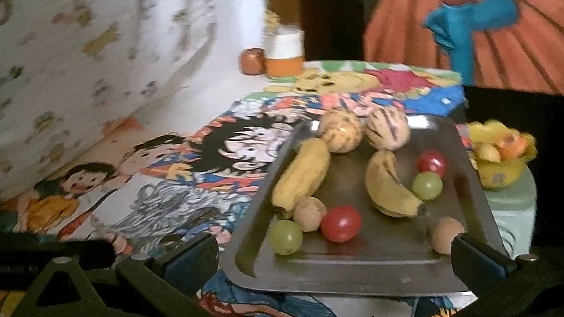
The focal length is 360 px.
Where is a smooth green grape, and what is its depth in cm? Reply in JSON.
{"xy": [286, 237], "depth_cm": 26.4}
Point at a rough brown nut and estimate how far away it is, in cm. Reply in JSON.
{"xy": [308, 211], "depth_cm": 28.3}
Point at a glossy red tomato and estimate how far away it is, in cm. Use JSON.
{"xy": [341, 223], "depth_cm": 27.0}
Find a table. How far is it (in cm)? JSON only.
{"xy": [214, 102], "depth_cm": 62.6}
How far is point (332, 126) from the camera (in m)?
0.395
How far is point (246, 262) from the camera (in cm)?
25.4
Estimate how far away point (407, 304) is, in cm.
21.8
